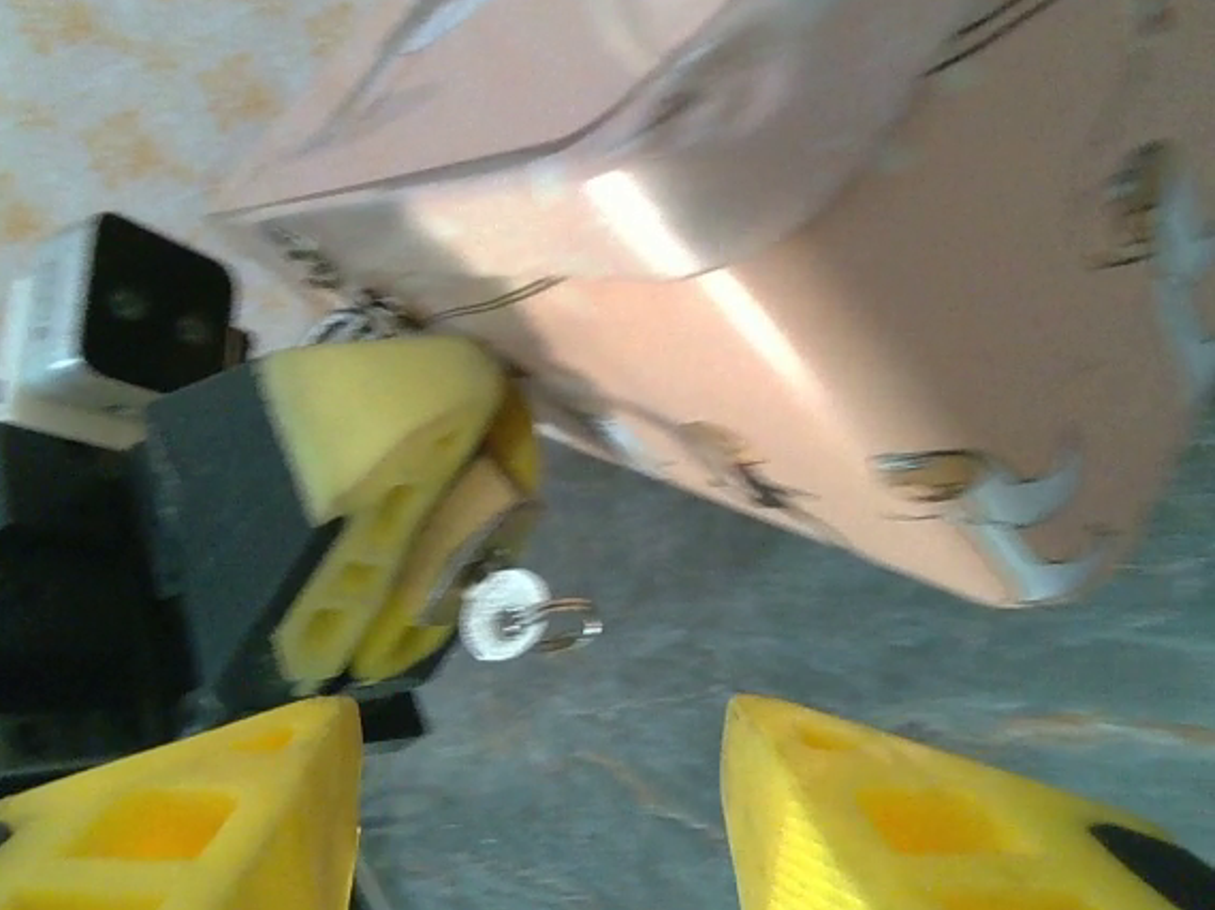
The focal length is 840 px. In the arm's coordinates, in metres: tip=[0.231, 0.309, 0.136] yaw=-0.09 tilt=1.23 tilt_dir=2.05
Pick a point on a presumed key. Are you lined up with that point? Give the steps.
Presumed key: at (515, 614)
Spot straight below the gripper: (1080, 774)
Gap right in the image ≈ -0.034 m
Gap up in the image ≈ 0.024 m
Image right, in the arm's axes = (cos(yaw), sin(yaw)) = (cos(-0.09), sin(-0.09)) = (0.996, -0.090)
Image up, in the arm's axes = (-sin(yaw), cos(yaw)) = (0.090, 0.996)
Move = gap right × image right + gap up × image up = -0.034 × (0.996, -0.090) + 0.024 × (0.090, 0.996) = (-0.032, 0.027) m
Target = tip + move = (0.231, 0.309) + (-0.032, 0.027) = (0.199, 0.336) m
Distance to move = √((-0.032)² + 0.027²) = 0.042 m
Lined up (within 0.02 m)? 0.042 ≥ 0.02, so no
